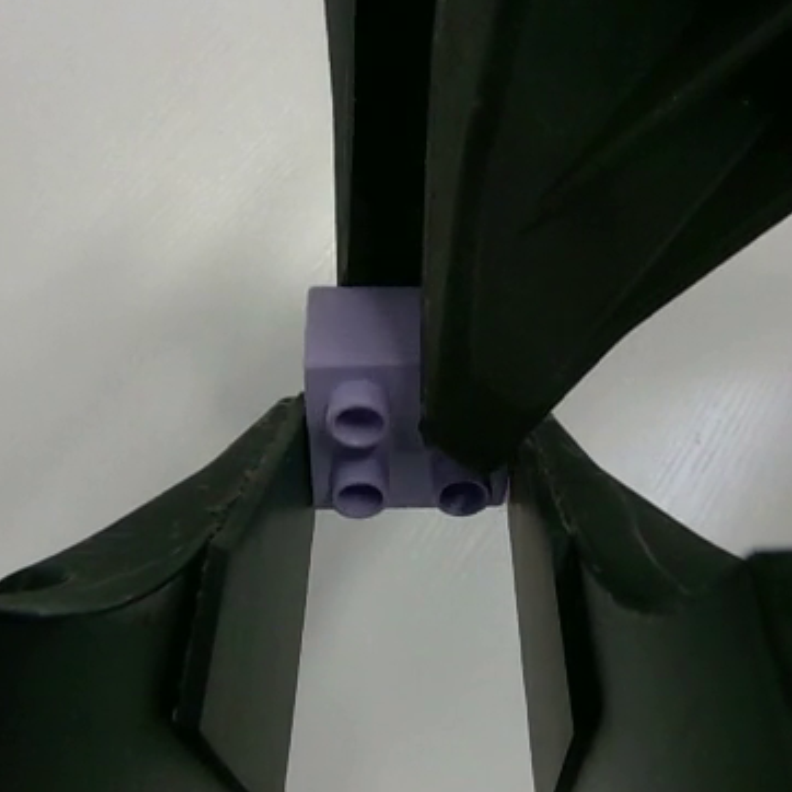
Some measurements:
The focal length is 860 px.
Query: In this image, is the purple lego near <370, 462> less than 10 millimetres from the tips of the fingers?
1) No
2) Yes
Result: 1) No
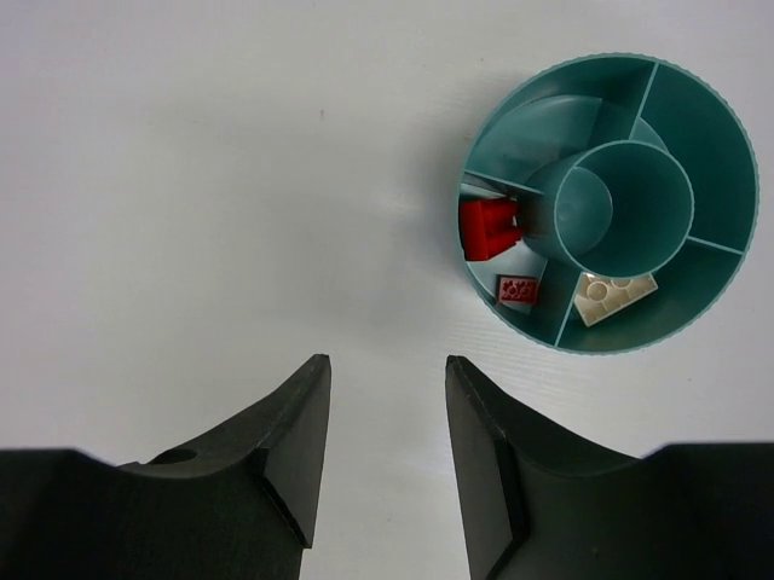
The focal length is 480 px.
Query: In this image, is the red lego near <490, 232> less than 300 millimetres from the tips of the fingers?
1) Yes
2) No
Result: 1) Yes
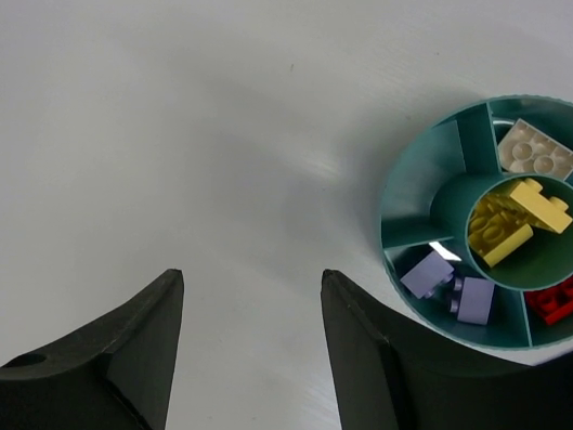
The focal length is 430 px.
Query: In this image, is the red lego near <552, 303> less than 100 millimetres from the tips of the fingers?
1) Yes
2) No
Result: 2) No
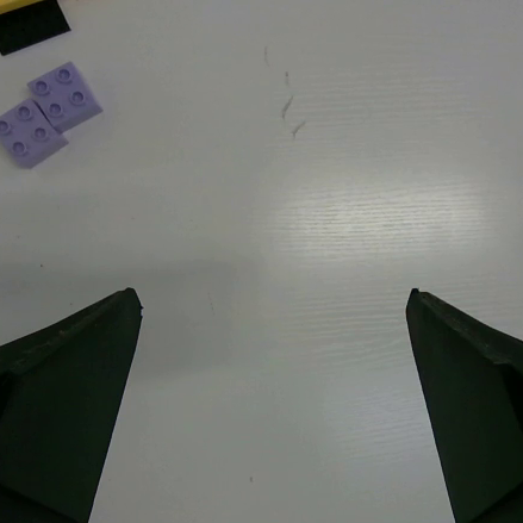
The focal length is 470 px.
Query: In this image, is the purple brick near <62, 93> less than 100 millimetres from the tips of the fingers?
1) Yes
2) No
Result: 2) No
